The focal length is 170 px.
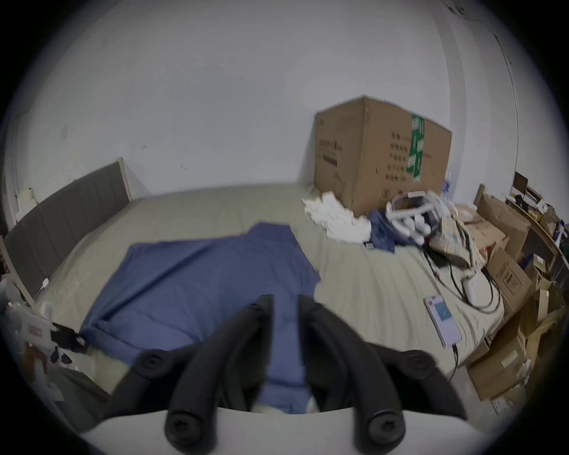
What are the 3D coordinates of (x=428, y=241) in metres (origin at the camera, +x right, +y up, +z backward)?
(0.516, -0.048, -0.459)

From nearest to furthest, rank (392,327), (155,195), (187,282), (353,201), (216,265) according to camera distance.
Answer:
(392,327) < (187,282) < (216,265) < (353,201) < (155,195)

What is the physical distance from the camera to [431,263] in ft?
1.361

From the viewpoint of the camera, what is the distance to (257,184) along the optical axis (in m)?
1.135

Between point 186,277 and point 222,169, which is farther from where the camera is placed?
point 222,169

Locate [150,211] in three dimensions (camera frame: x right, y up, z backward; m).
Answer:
(-0.772, 0.095, -0.771)

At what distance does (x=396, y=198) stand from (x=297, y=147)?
720mm

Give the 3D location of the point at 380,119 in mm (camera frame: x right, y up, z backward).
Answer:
(326, 369, -435)

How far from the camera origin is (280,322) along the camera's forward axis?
0.989 feet

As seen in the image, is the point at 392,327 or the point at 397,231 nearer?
the point at 392,327

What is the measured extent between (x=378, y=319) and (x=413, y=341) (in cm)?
10.0

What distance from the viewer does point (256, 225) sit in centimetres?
59.4

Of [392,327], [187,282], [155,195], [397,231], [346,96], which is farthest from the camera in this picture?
[155,195]

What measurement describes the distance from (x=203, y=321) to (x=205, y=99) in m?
1.195

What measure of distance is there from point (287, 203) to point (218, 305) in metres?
0.586

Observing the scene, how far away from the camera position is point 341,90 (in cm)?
84.7

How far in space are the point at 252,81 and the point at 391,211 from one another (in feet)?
3.511

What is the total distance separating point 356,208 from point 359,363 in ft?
2.075

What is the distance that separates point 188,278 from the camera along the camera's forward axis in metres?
0.389

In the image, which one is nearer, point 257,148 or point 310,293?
point 310,293

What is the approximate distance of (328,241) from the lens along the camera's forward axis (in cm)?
53.7

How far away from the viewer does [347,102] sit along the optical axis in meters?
0.516

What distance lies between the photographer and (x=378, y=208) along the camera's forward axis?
61.3 centimetres
